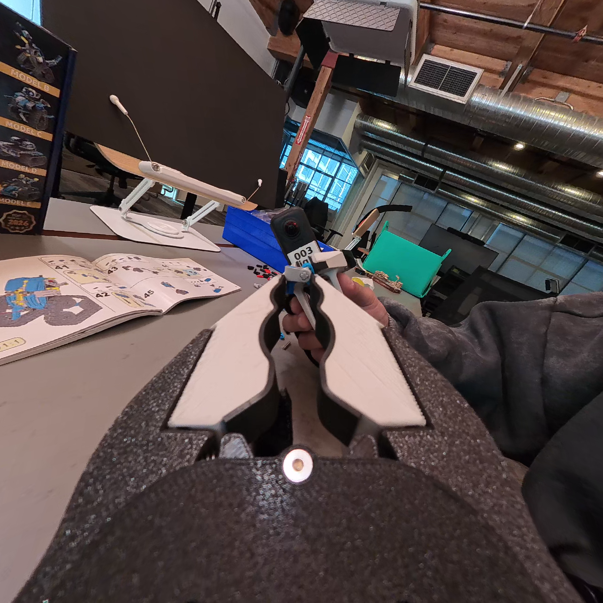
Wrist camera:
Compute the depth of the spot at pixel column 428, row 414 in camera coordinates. 6.5 cm
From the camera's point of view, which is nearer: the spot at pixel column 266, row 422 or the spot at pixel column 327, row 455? The spot at pixel column 266, row 422
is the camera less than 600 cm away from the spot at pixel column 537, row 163 Yes
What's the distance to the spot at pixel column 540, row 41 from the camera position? 246.7 cm
